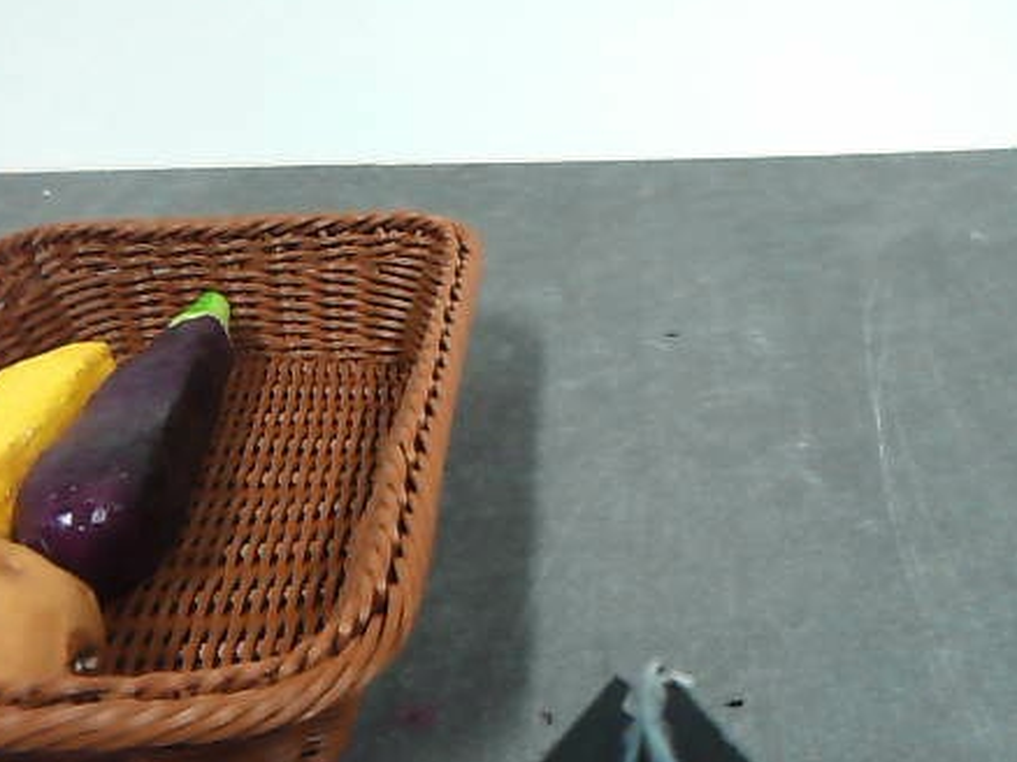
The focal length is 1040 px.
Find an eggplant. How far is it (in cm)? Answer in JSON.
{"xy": [103, 500], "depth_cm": 28.6}
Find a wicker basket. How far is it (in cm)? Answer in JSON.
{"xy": [221, 705], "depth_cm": 21.5}
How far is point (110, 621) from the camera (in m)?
0.311
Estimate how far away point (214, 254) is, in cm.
42.4
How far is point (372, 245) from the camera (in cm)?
42.7
